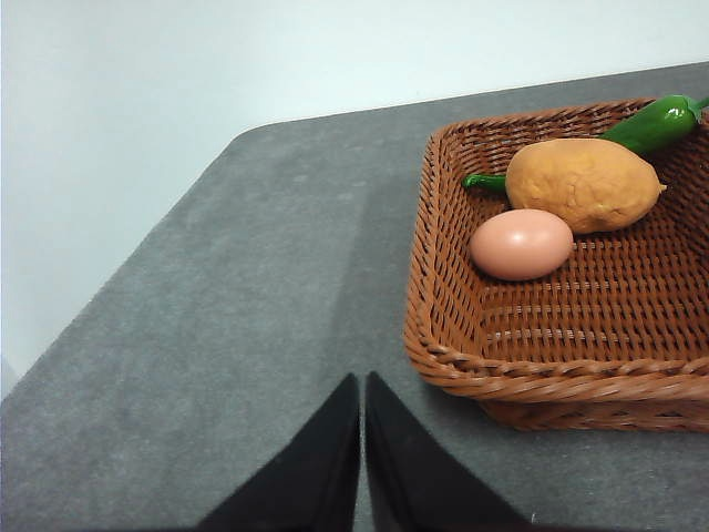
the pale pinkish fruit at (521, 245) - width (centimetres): 6.0
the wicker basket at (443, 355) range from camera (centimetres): 20.6
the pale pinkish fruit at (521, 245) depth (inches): 11.5
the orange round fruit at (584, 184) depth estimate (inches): 12.1
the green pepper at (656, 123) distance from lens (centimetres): 34.3
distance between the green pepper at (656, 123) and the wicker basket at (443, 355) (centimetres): 25.3
